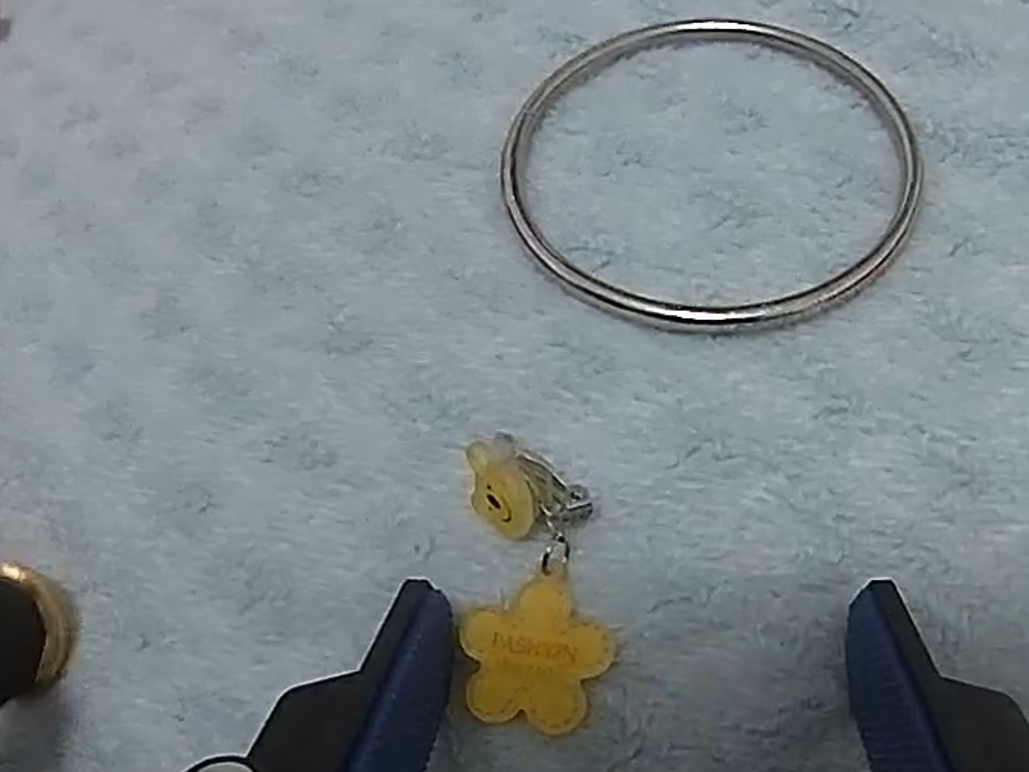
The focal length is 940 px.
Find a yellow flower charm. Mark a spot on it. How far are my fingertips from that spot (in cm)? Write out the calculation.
Where the fingertips would meet: pixel (656, 651), depth ≈ 12.9 cm
Yellow flower charm: pixel (535, 649), depth ≈ 11.4 cm
Ahead = object depth - fingertip depth = 11.4 - 12.9 = -1.5 cm
Right of the fingertips ≈ -1.5 cm
Down from the fingertips ≈ -0.4 cm
Distance = √(ahead² + right² + down²) = √((-1.5)² + (-1.5)² + (-0.4)²) = 2.2 cm
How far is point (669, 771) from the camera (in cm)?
10.8
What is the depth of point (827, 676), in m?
0.112
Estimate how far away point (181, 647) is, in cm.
11.9
